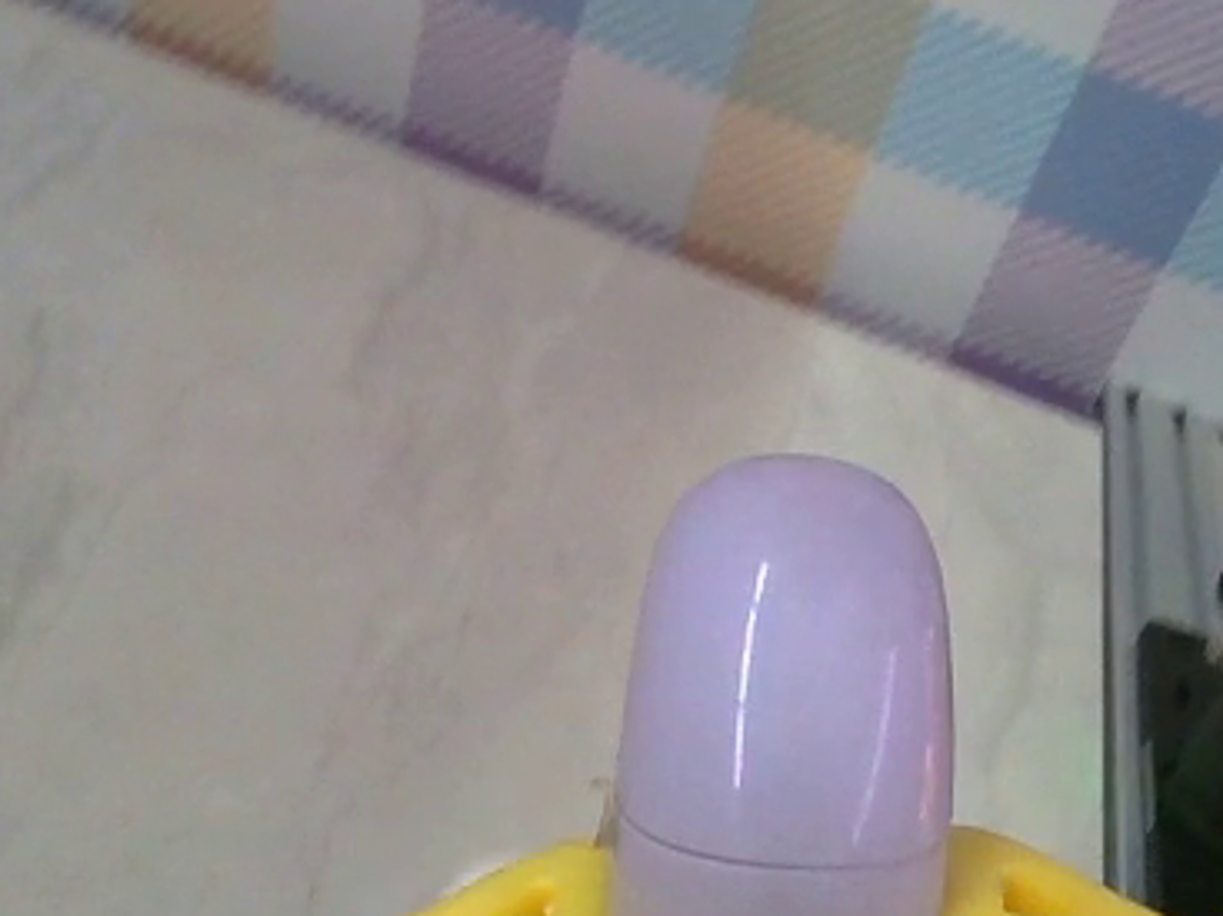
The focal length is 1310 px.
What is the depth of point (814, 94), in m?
0.715
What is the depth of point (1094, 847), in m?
0.474
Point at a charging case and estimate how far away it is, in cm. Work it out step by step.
Position in the image: (784, 784)
Opposite edges: (611, 803), (947, 849)
Span in pixels = √((947 − 611)² + (849 − 803)²) = 339 px
Actual span ≈ 1.9 cm
Depth = focal length × actual span / span in pixels = 1310 × 1.9 / 339 = 7.3 cm
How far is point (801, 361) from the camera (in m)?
0.676
